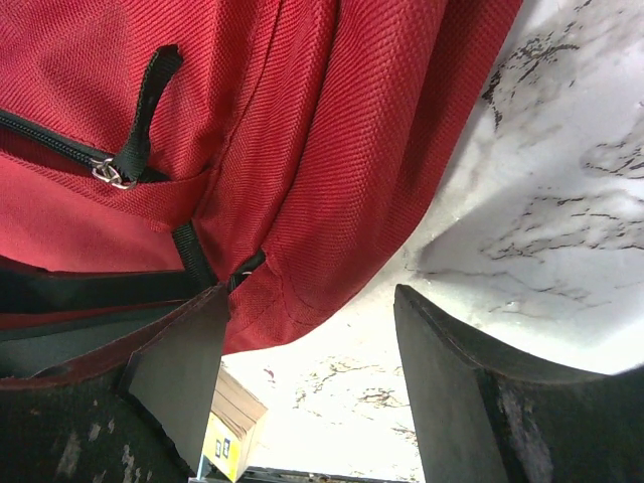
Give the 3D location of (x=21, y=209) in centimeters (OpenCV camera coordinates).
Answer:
(-14.3, -1.6, 18.4)

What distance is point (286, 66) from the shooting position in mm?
111

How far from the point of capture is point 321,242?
12.0 cm

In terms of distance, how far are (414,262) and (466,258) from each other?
2.1 cm

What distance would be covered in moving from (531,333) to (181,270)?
0.483 feet

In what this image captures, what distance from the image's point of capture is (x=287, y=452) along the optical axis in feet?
1.041

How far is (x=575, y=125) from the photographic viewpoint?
102mm

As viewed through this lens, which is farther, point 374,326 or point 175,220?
point 374,326

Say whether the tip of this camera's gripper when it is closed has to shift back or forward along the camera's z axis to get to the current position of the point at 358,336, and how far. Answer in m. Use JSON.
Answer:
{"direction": "forward", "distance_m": 0.046}

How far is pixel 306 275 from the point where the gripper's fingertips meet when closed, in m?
0.018

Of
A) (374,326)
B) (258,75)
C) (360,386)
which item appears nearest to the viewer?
(258,75)

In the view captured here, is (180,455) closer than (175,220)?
Yes

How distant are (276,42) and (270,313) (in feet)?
0.319

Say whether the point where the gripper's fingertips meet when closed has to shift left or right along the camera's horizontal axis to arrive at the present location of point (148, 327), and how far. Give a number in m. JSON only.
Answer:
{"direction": "left", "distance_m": 0.041}

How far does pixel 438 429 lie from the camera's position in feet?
0.306

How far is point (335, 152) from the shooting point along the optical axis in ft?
0.339

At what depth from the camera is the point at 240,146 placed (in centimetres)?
13.5

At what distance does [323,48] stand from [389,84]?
2.4 cm

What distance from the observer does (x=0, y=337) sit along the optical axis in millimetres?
126

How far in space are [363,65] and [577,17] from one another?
2.11 inches

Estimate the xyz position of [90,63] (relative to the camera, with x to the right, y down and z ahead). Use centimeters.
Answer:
(-7.7, -5.9, 12.7)

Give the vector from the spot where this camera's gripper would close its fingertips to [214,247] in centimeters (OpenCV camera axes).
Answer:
(-4.1, -1.8, 1.9)

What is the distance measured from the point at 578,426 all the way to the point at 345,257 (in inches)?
3.06

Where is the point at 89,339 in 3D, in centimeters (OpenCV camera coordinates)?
(-8.5, 3.4, 14.1)

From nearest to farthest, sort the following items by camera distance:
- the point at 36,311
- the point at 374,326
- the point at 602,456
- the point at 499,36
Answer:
the point at 602,456 < the point at 499,36 < the point at 36,311 < the point at 374,326

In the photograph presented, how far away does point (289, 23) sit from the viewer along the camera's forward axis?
10.5 centimetres
